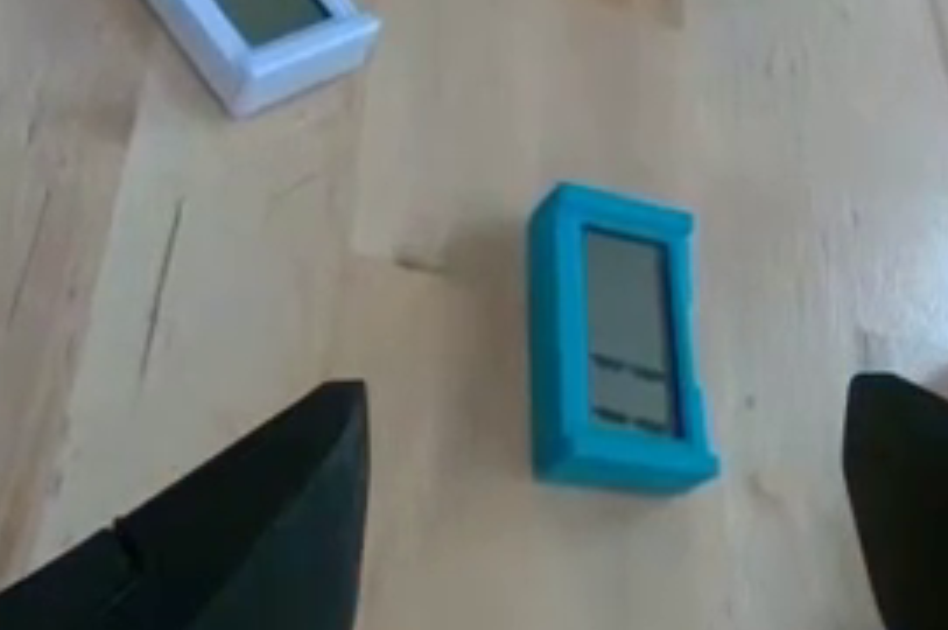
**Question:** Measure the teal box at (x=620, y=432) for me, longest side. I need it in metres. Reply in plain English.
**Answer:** It's 0.065 m long.

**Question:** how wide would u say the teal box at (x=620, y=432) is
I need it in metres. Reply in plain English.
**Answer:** 0.036 m

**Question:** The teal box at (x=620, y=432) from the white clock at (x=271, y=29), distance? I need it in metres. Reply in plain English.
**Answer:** Close to 0.110 m.

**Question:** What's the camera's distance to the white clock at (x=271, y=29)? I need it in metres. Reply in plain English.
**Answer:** The camera is 0.237 m from the white clock at (x=271, y=29).

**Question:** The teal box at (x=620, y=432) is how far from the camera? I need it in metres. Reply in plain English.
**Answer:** Looks like 0.230 m.

